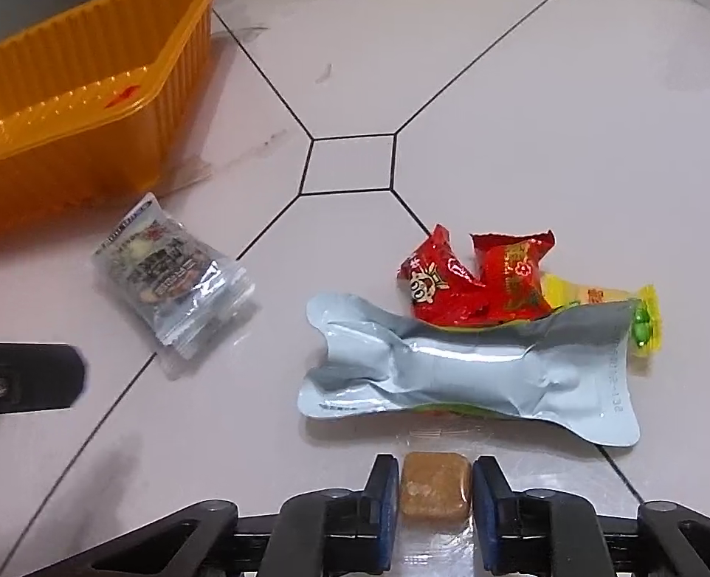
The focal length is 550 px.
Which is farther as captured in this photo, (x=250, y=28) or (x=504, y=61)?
(x=250, y=28)

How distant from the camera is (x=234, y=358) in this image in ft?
0.709

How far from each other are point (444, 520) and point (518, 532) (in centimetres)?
5.9

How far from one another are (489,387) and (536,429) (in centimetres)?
2.6

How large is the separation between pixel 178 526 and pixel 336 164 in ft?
0.734

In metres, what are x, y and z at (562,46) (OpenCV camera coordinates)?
(0.136, -0.170, 0.336)

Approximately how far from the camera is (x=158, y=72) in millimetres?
243

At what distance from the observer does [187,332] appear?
206 millimetres

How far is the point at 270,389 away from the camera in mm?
204

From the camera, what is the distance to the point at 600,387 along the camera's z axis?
17.3 centimetres

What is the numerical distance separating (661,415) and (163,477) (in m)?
0.184

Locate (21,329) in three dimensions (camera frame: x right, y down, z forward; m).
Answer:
(-0.176, 0.017, 0.250)

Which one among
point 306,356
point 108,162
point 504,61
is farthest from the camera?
point 504,61

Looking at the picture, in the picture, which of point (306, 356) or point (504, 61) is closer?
point (306, 356)

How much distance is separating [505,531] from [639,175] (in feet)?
0.719

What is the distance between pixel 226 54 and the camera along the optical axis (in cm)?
39.1

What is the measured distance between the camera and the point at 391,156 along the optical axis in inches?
10.95

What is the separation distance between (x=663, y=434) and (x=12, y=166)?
33.0cm

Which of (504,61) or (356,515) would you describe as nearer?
(356,515)

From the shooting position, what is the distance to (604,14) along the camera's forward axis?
36.8 cm

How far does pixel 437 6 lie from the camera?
397mm

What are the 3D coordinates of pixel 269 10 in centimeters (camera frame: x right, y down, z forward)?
(-8.2, -24.2, 43.6)

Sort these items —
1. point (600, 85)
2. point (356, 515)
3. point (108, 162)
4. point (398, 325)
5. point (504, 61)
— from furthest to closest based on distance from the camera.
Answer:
point (504, 61) > point (600, 85) > point (108, 162) > point (398, 325) > point (356, 515)
